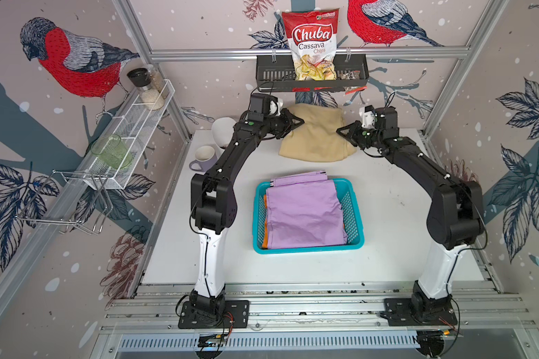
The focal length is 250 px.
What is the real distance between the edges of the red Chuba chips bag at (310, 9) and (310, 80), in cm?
21.7
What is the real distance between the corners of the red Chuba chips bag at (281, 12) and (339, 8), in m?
0.184
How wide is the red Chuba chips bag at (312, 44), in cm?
15.5
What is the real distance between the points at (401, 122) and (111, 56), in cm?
120.6
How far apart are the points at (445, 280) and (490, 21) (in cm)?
83.9
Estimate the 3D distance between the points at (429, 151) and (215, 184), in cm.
102.1
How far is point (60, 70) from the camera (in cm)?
62.5
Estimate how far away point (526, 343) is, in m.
0.702
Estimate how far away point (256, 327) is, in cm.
72.9
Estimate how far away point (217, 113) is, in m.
1.205
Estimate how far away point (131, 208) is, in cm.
87.8
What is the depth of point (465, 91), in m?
1.018
